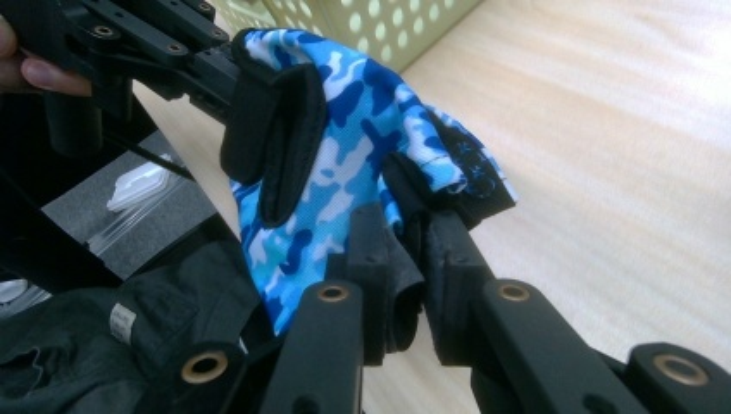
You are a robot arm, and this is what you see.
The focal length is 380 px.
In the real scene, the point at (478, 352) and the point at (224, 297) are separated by 0.269 meters, point to point.
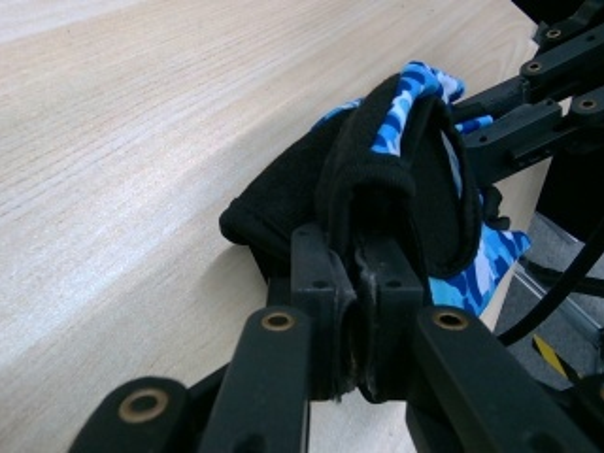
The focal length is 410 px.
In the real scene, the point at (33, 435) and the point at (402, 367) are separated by 0.080 meters, point to point.
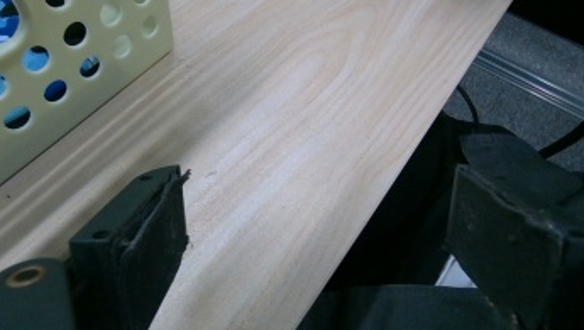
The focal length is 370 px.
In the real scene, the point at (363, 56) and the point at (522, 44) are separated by 1.345 meters, point to point.
